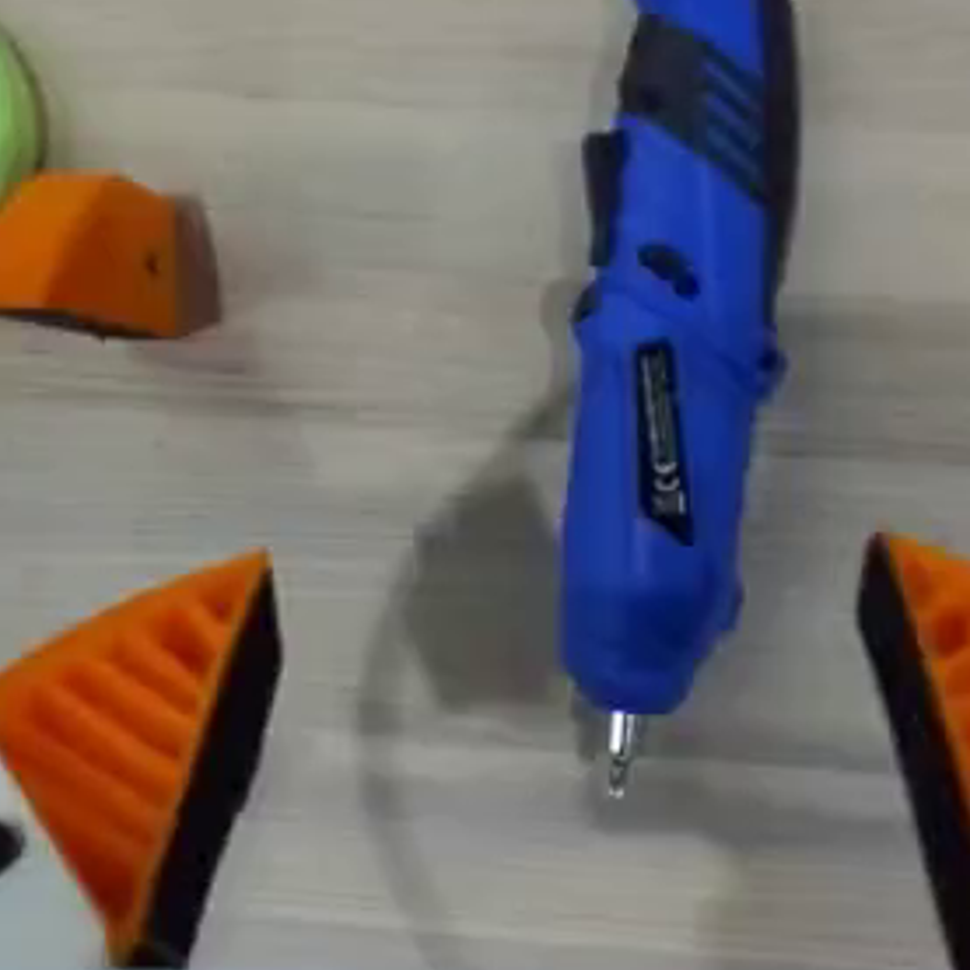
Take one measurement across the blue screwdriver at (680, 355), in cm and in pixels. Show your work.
Real span ≈ 5.4 cm
Opposite edges: (577, 349), (780, 362)
Apparent span = √((780 − 577)² + (362 − 349)²) = 203 px
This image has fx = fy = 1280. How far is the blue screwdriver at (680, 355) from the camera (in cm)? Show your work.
Distance = focal length × real span / apparent span = 1280 × 5.4 / 203 = 34.0 cm
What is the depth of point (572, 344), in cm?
36.4
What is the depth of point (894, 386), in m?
0.36
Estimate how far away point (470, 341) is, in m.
0.37
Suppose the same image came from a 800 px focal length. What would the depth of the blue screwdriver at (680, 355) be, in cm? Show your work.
Distance = focal length × real span / apparent span = 800 × 5.4 / 203 = 21.3 cm
